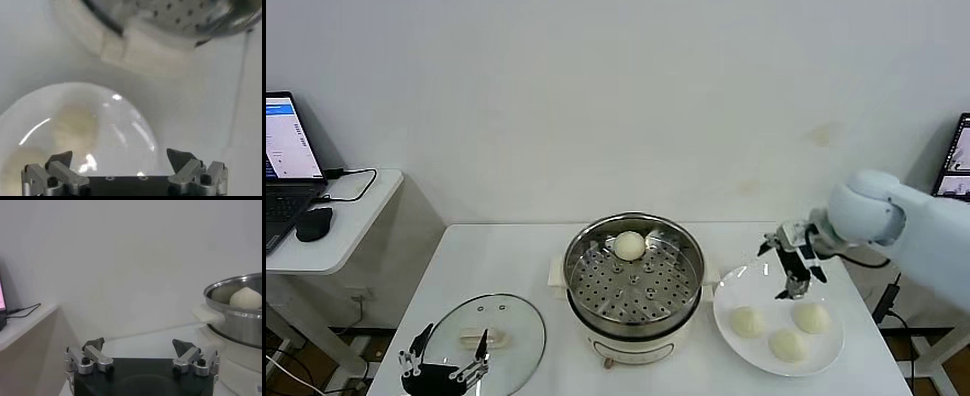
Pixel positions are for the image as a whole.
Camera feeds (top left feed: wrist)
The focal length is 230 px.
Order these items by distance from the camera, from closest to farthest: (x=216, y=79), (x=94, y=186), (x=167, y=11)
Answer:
1. (x=94, y=186)
2. (x=167, y=11)
3. (x=216, y=79)

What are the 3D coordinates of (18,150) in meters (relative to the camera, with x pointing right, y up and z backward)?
(-0.181, -0.085, -0.358)

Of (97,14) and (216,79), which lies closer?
(97,14)

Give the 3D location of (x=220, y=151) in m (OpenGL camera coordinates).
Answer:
(0.199, -0.119, -0.535)

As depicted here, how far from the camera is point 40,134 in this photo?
372 millimetres

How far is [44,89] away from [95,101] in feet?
0.29

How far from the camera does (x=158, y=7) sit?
0.31 m

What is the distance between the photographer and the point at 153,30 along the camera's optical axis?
0.771 ft

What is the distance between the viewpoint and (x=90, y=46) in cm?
36.2

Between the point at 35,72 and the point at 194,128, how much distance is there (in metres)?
0.34

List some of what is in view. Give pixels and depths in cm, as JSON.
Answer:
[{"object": "plate", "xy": [126, 126], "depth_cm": 42.4}, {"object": "baozi", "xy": [72, 126], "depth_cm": 39.4}]

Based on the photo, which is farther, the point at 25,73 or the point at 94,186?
the point at 25,73

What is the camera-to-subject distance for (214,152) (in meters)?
0.53

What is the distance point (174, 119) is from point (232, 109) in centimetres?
15.7

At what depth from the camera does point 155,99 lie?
467 millimetres

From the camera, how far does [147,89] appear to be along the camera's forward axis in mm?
459

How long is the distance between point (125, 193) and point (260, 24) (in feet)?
1.85

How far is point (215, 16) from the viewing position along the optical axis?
0.34 meters
